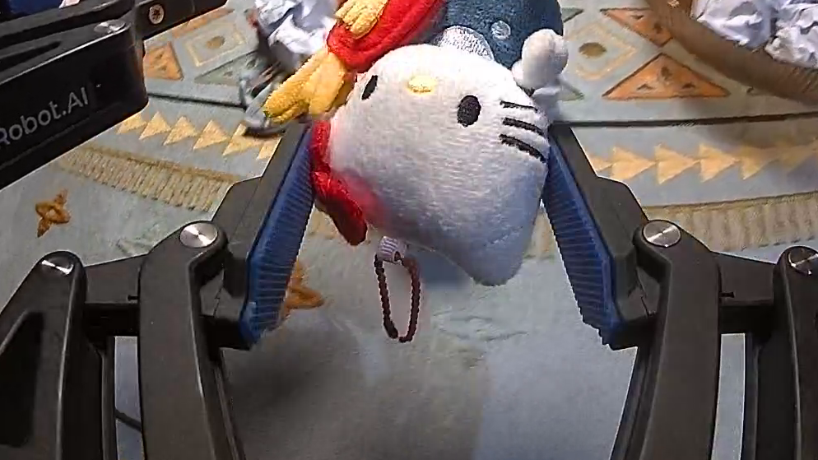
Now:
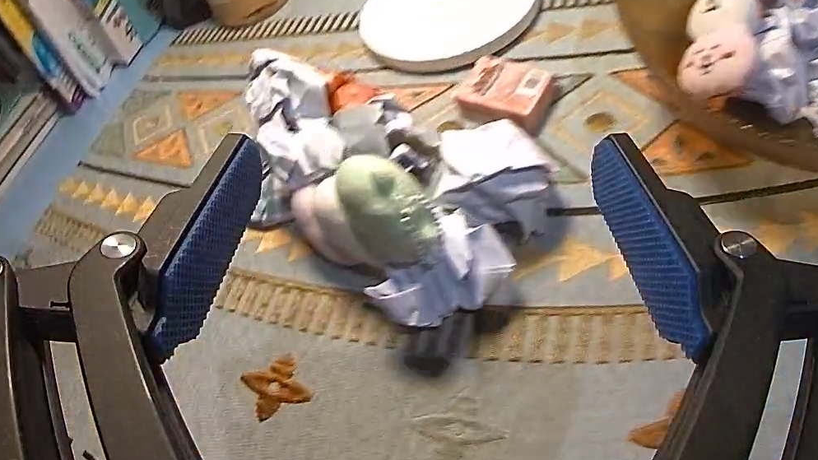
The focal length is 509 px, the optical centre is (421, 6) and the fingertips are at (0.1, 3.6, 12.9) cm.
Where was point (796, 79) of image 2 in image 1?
[762, 24]
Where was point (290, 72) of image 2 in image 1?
out of view
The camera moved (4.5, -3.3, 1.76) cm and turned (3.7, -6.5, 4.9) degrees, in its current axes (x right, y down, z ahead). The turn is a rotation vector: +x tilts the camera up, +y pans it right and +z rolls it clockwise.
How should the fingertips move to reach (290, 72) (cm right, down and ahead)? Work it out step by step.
In image 1: out of view, so can't triangulate
Depth by eye ≈ 32.0 cm
Right of the camera ≈ -8.5 cm
Down from the camera ≈ 4.3 cm
From the fingertips = (right, down, depth) - fingertips = (-8.5, 4.3, 32.0) - (0.1, 3.6, 12.9) = (-8.6, 0.7, 19.1) cm
Between the fingers? no
